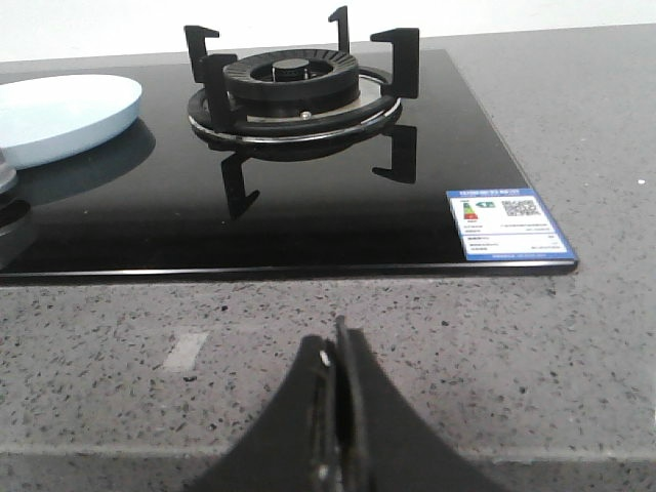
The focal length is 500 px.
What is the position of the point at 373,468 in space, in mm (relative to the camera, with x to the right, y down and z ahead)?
(6, 30, 65)

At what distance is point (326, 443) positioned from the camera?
0.074 metres

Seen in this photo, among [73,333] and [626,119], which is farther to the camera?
[626,119]

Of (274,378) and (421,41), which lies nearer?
(274,378)

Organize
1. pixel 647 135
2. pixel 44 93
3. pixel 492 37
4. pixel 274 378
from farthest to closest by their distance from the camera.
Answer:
pixel 492 37, pixel 44 93, pixel 647 135, pixel 274 378

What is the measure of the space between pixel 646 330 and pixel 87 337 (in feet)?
0.715

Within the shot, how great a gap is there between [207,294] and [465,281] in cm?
11.4

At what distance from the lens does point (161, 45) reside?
690 mm

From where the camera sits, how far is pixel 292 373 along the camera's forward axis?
0.308 ft

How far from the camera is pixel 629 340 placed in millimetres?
187

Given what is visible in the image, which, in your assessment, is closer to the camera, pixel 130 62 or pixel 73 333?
pixel 73 333

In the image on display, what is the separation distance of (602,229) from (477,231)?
6.4 centimetres

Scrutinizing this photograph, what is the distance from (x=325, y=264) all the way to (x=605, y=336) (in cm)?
11.5

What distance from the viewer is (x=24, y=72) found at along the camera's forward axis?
64.3 cm

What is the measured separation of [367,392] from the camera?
0.281 feet

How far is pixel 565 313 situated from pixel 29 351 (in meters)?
0.213

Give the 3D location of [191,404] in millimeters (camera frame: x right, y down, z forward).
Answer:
(-46, 59, 175)

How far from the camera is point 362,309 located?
211 millimetres

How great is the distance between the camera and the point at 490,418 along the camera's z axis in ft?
0.535

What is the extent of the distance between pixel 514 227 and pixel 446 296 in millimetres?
59

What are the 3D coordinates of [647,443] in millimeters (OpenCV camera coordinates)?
(97, 63, 152)

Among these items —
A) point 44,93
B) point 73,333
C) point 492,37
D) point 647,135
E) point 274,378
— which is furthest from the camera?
point 492,37

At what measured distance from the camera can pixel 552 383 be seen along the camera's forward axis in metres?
0.173
